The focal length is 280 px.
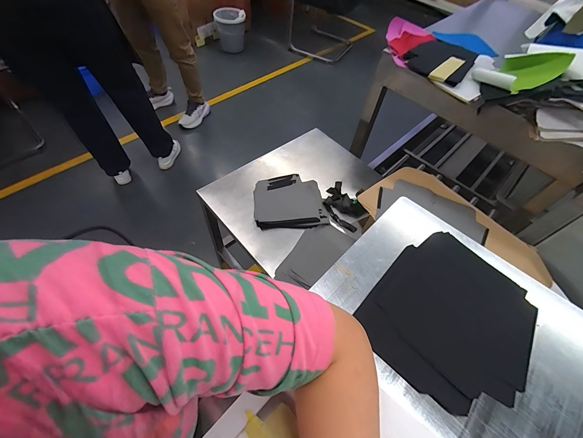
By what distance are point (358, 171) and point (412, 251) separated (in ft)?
1.82

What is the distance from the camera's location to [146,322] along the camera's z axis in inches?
5.61

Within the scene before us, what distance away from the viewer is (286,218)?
76.7 centimetres

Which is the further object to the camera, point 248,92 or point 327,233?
point 248,92

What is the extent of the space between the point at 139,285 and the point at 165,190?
5.481ft

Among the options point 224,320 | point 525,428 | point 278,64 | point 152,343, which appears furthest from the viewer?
point 278,64

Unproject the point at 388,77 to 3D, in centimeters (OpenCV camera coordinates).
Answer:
(29.0, -42.3, 82.5)

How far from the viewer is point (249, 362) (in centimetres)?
19.3

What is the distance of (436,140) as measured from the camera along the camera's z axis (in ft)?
5.25

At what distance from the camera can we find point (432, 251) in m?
0.42

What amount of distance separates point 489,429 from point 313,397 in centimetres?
21.3

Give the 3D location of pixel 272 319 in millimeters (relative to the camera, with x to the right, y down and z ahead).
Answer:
(-14, 77, 211)

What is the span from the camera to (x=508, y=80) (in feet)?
2.05

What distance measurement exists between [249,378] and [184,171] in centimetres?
166.8

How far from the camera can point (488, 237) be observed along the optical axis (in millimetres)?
670

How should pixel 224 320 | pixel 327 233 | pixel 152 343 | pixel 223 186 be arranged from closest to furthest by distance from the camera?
pixel 152 343, pixel 224 320, pixel 327 233, pixel 223 186

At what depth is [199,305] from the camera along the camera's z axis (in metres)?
0.17

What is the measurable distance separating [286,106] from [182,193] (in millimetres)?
1104

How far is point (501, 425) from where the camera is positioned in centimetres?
30.0

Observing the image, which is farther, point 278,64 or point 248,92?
point 278,64

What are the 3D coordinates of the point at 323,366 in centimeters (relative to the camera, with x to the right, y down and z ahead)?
(2.8, 12.9, 24.0)

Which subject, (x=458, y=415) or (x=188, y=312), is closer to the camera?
(x=188, y=312)

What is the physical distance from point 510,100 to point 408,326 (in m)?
0.59
